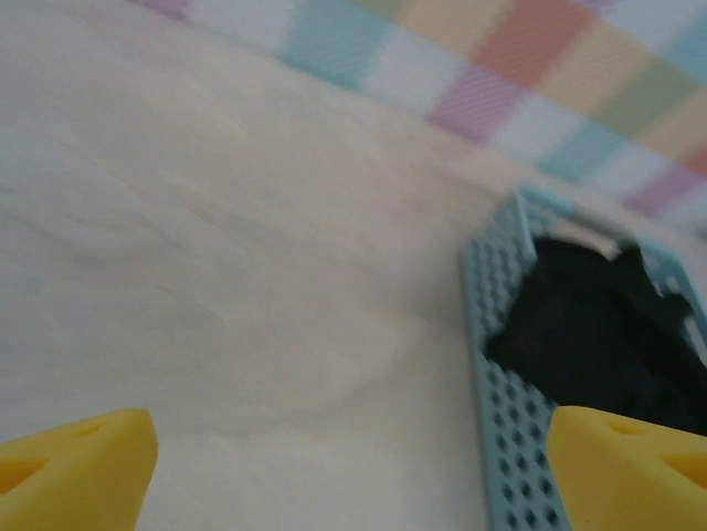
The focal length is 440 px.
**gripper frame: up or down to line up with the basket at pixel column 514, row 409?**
down

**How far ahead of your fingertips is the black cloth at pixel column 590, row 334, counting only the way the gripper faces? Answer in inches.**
6.1 inches

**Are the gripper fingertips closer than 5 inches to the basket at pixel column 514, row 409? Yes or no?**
no

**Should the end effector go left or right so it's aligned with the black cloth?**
right

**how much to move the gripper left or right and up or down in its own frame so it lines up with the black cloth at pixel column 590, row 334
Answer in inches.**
6.0 inches to the right, then 3.3 inches down

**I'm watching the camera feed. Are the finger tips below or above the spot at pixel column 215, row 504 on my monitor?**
above

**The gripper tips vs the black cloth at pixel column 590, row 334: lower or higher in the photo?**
lower

